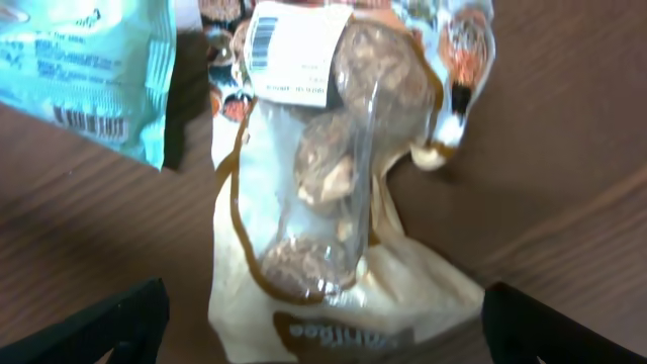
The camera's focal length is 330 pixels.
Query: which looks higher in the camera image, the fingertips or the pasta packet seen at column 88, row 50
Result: In the camera image, the pasta packet seen at column 88, row 50 appears higher than the fingertips.
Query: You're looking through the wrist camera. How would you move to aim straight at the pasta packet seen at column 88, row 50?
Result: You'd go 87 mm to the left and 63 mm up.
